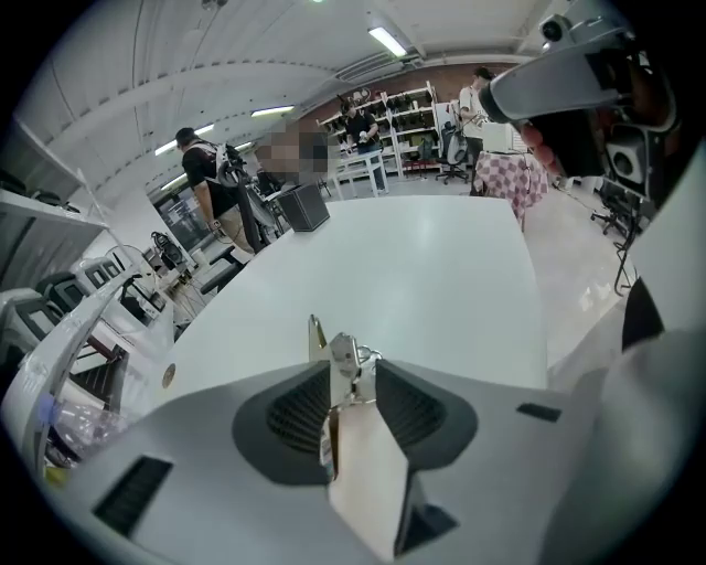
Pixel (378, 213) lies at roughly 16 inches from the camera.
Pixel (200, 327) lies at roughly 12 inches from the camera.
Pixel (244, 295) lies at roughly 13 inches from the camera.
Pixel (429, 219) lies at roughly 13 inches from the camera.
Pixel (224, 182) lies at roughly 26 inches from the camera.
Pixel (420, 330) lies at roughly 7 inches from the camera.
